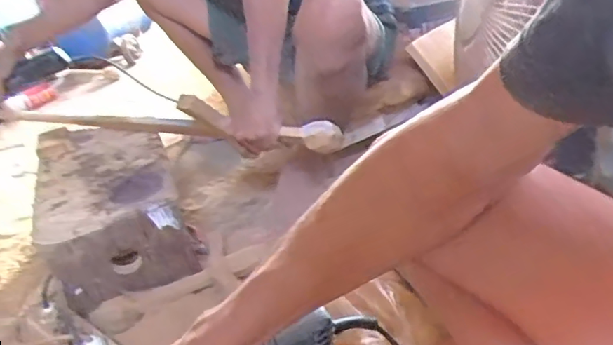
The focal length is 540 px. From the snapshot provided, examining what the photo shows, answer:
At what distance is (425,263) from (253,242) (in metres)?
0.672

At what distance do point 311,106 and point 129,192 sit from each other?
33.1 centimetres

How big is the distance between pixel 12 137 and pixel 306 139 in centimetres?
109.9

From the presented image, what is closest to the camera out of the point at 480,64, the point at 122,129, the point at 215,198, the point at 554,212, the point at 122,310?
the point at 554,212

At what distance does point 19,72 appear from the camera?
130.7 cm

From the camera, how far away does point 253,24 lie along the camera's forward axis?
1479 millimetres

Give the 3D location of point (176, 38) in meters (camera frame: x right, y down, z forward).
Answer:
(-0.322, -0.333, 1.348)

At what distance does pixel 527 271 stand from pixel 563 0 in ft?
0.665

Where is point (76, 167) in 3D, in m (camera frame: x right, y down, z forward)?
(-0.427, -0.010, 1.008)

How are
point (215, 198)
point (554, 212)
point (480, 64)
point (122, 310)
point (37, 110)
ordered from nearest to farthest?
point (554, 212) → point (480, 64) → point (122, 310) → point (215, 198) → point (37, 110)

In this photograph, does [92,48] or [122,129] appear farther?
[92,48]

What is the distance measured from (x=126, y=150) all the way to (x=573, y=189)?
2.729 ft

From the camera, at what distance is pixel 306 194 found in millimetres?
1172

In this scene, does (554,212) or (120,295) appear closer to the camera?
(554,212)

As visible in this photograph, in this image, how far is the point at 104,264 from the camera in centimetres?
88.8

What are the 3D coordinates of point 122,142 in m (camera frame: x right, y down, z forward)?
(-0.360, -0.058, 1.066)

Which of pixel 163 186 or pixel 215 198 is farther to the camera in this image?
pixel 215 198

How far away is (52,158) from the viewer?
3.422 ft

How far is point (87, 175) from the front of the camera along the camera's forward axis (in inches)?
38.16

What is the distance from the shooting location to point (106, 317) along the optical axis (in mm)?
883

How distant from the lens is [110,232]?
0.863 m

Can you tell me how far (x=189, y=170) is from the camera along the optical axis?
1.340 meters

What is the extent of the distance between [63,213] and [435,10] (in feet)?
3.063
